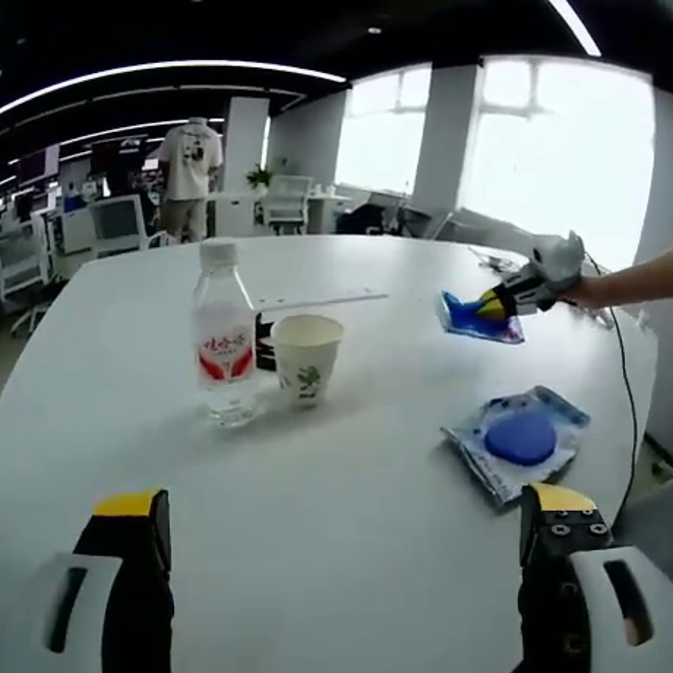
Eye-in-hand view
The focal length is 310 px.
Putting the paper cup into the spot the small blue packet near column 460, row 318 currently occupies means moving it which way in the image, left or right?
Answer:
right
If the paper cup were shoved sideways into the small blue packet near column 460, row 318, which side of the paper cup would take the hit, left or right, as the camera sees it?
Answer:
right
